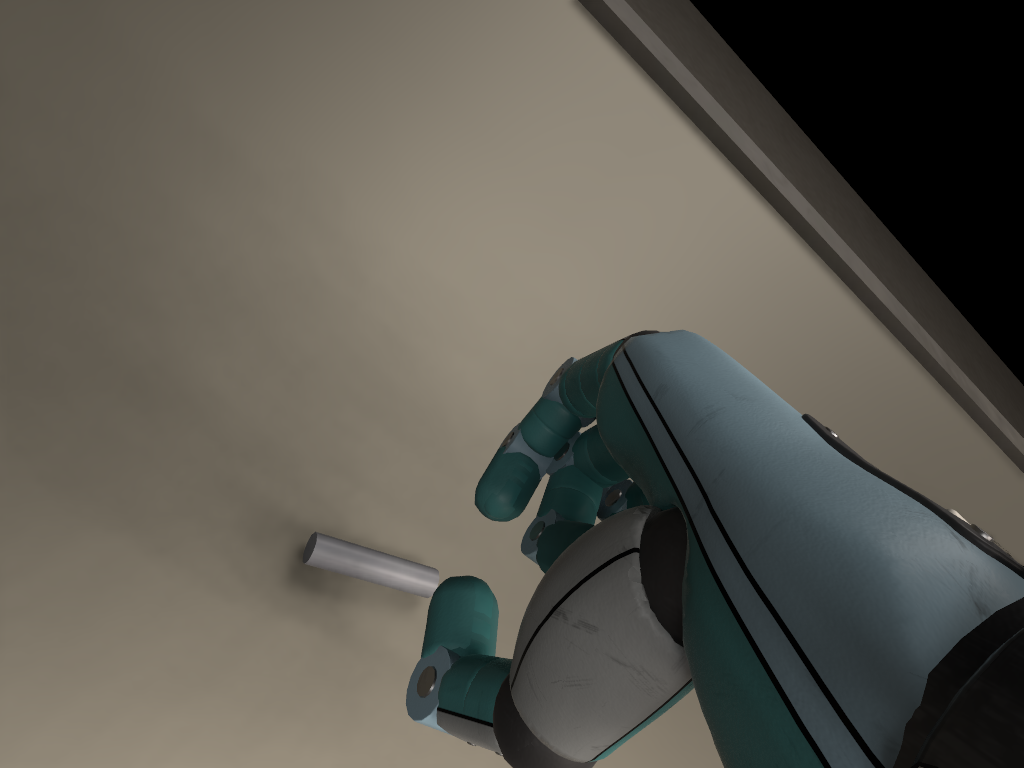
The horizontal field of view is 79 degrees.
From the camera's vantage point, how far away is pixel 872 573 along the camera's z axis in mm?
70

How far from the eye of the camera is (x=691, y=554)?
0.088 meters

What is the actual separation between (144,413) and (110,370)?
16 millimetres

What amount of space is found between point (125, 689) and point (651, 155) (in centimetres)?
45.4

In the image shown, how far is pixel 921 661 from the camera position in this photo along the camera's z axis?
6.3 centimetres

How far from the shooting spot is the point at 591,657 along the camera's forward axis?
0.097 metres

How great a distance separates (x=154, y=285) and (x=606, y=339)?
0.717ft

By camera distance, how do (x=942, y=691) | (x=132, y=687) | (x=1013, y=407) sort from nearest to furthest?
(x=942, y=691) → (x=132, y=687) → (x=1013, y=407)

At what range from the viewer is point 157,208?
212 millimetres

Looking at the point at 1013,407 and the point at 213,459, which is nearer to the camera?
the point at 213,459

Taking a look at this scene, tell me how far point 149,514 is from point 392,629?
0.082m

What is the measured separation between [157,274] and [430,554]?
13.2cm

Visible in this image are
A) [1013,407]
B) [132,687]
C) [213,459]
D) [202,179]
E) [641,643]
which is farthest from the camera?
[1013,407]

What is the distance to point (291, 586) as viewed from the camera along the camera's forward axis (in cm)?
18.8

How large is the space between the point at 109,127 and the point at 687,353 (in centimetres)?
21.3

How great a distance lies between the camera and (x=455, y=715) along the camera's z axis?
0.429 feet

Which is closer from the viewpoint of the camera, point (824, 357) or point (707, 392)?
point (707, 392)

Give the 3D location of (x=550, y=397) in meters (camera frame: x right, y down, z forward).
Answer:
(0.012, 0.004, 0.184)

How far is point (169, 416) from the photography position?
0.187 m

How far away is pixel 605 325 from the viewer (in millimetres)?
345

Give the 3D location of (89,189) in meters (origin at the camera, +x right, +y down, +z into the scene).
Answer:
(-0.137, -0.063, 0.200)

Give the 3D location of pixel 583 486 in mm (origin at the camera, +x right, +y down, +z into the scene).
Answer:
(20, 29, 176)

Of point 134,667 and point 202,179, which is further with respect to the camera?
point 202,179
